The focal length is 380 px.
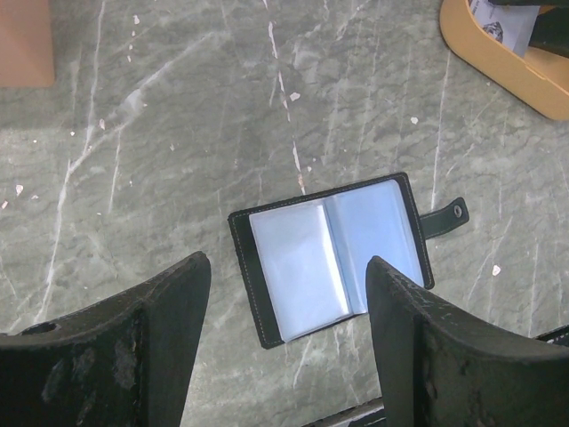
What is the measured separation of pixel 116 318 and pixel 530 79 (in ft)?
1.279

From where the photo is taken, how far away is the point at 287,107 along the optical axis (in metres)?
0.310

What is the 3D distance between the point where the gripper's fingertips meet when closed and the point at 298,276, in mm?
144

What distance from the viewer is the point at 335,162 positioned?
31.6 centimetres

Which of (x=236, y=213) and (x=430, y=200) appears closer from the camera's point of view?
(x=236, y=213)

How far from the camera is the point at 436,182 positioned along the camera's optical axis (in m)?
0.340

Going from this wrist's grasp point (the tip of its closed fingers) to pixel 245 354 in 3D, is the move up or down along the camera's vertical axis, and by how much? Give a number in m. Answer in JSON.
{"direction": "down", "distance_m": 0.086}

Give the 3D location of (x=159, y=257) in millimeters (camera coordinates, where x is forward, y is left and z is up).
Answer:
(275, 88, -31)

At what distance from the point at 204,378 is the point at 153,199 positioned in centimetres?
13.3

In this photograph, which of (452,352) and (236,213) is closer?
(452,352)

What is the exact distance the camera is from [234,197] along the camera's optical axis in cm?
29.3

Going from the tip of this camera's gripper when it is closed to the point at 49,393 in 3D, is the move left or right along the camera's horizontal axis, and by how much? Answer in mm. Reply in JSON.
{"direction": "left", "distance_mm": 36}

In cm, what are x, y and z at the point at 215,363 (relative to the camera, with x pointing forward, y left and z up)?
(27.8, 5.0, -10.8)

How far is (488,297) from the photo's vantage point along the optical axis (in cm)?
34.4

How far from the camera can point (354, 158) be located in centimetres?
32.1

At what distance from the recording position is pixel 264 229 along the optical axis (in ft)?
0.947

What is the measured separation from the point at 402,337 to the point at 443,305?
0.042ft

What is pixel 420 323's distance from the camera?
0.081m

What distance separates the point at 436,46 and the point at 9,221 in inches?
14.69

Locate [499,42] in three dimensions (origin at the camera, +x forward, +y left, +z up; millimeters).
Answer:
(329, -190, 152)

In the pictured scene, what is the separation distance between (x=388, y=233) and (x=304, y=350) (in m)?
0.115

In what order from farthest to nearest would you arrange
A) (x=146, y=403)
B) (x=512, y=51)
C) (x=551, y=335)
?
1. (x=551, y=335)
2. (x=512, y=51)
3. (x=146, y=403)

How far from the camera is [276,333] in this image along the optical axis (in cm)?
28.6

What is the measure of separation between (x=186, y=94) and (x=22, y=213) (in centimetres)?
13.6

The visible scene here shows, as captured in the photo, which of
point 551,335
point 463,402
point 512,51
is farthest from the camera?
point 551,335

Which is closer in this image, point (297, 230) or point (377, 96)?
point (297, 230)

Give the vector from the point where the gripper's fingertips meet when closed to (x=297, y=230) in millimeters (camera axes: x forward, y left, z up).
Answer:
(145, -9, 5)
